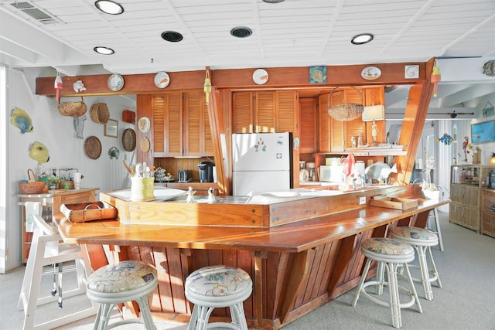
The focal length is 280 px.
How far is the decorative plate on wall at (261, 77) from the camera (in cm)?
348.7
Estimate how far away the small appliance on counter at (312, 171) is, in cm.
555.1
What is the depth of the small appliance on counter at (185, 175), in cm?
487.1
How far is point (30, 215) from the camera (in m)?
3.130
